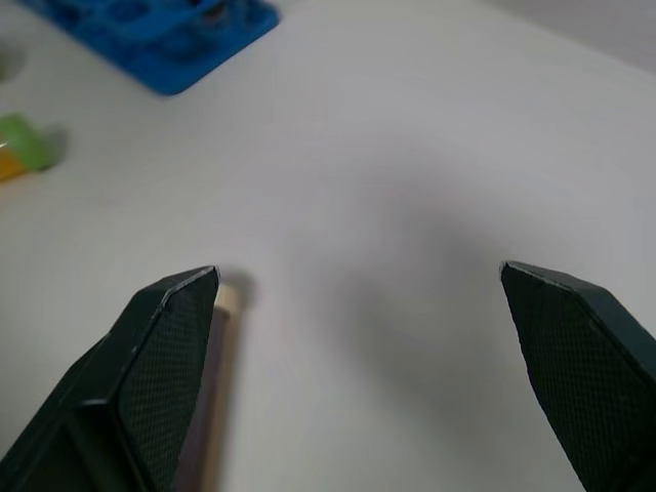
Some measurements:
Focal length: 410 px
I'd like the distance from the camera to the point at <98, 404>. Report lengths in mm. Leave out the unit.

54

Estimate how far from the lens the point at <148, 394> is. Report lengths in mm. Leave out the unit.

63

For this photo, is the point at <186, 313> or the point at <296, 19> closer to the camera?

point at <186, 313>

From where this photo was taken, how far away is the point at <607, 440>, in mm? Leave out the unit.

63

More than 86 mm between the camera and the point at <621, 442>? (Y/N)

N

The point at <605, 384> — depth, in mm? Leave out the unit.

64

